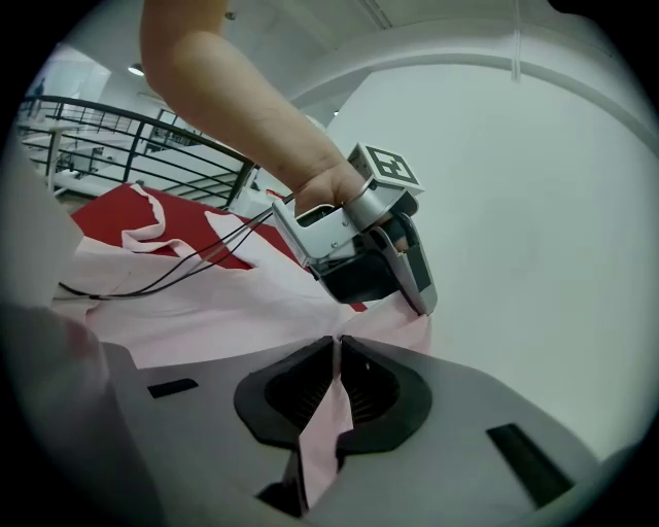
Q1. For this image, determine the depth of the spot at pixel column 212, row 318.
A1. It's 17.6 centimetres away.

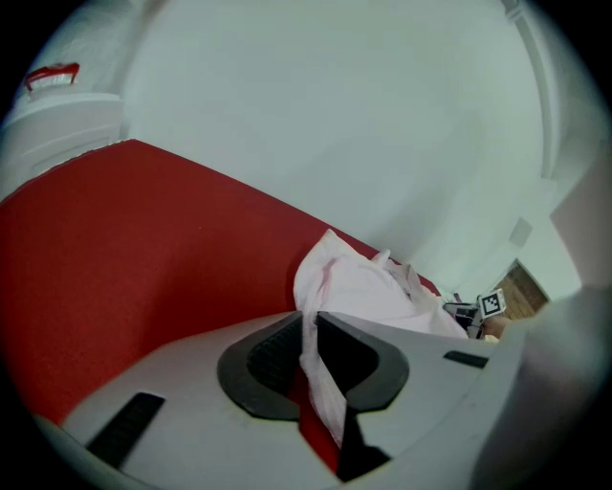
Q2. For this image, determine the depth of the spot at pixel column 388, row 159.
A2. It's 26.0 centimetres away.

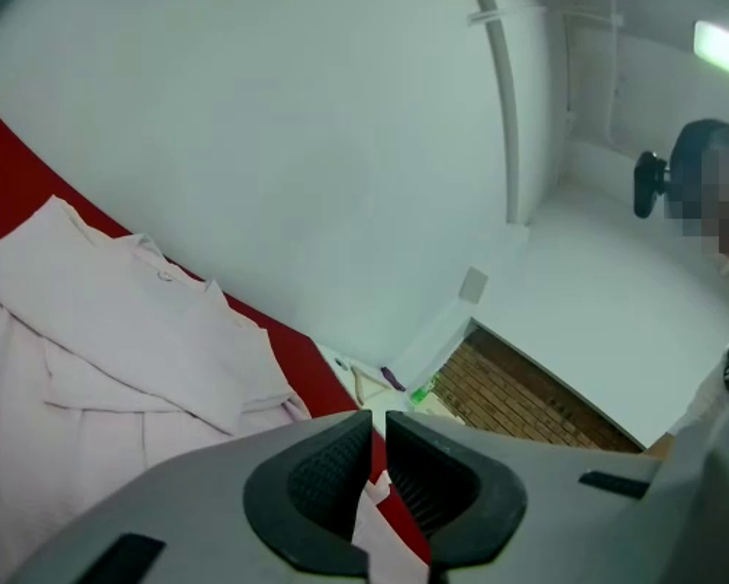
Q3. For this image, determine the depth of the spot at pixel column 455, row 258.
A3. It's 115.9 centimetres away.

